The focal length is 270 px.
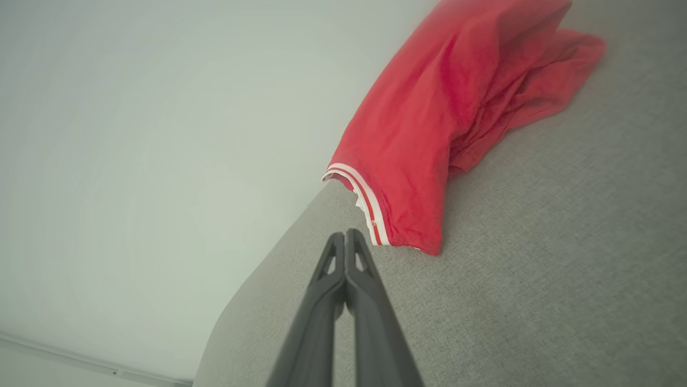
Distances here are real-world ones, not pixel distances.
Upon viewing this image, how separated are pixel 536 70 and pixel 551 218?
0.385ft

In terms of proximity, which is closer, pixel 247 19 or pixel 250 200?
pixel 247 19

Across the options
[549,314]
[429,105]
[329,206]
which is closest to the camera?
[549,314]

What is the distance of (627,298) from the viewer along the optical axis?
124 mm

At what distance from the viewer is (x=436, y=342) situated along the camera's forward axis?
185mm

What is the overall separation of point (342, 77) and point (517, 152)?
1.561 feet

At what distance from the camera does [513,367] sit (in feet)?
0.482

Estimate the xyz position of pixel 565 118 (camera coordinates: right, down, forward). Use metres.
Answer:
(0.163, -0.070, 0.191)

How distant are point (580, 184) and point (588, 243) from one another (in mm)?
40

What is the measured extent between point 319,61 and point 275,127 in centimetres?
17.9

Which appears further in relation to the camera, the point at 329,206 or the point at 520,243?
the point at 329,206

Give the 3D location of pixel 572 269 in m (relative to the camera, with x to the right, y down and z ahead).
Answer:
(0.130, 0.032, 0.147)

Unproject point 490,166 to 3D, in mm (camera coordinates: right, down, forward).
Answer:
(123, -39, 222)

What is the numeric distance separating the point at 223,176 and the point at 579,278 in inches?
28.86

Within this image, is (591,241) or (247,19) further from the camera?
(247,19)

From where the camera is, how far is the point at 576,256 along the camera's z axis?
0.486ft

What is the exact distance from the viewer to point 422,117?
0.215 meters

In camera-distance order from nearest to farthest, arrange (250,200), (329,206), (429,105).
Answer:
(429,105) < (329,206) < (250,200)

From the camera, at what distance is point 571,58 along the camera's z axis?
190mm

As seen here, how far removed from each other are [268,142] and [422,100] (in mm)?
519

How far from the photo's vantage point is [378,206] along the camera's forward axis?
23.8 centimetres

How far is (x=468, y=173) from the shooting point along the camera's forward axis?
237mm

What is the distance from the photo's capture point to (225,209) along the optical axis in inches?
29.98
